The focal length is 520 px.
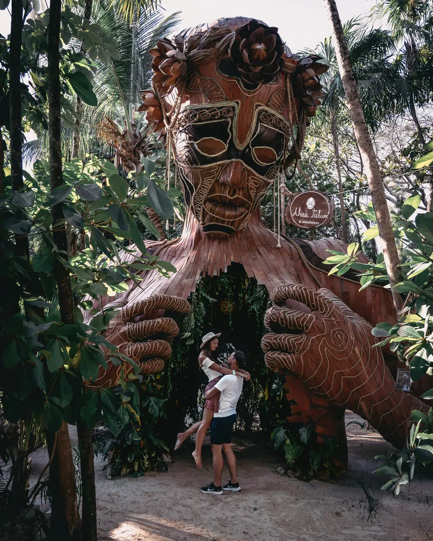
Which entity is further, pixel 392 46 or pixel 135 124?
pixel 392 46

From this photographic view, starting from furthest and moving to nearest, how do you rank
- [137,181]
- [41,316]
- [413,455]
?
[413,455] → [41,316] → [137,181]

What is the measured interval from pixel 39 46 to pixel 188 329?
2.82m

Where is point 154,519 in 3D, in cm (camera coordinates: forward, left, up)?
(361, 43, -172)

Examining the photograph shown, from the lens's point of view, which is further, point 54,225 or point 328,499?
point 328,499

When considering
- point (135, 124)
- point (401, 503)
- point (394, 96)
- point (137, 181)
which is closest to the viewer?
point (137, 181)

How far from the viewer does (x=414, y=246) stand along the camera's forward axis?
3625 millimetres

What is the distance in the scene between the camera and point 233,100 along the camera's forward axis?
4551 mm

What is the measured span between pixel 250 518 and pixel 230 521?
16 centimetres

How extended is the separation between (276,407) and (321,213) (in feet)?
6.25

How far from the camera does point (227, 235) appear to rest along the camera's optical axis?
502 cm

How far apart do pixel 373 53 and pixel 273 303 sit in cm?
851

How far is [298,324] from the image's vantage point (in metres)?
4.31

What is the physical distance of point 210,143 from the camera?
181 inches

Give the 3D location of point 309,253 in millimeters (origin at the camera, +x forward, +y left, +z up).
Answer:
(5152, -921, 163)

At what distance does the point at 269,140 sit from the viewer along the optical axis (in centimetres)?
475

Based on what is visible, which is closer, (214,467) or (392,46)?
(214,467)

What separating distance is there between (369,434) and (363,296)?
3.33 metres

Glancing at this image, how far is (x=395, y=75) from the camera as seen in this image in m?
11.1

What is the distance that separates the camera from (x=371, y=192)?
11.8ft

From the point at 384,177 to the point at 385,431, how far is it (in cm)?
870

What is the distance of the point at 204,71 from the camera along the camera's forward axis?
4.60m

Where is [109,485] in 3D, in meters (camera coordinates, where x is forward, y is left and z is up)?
(4.38, 0.90, -1.80)
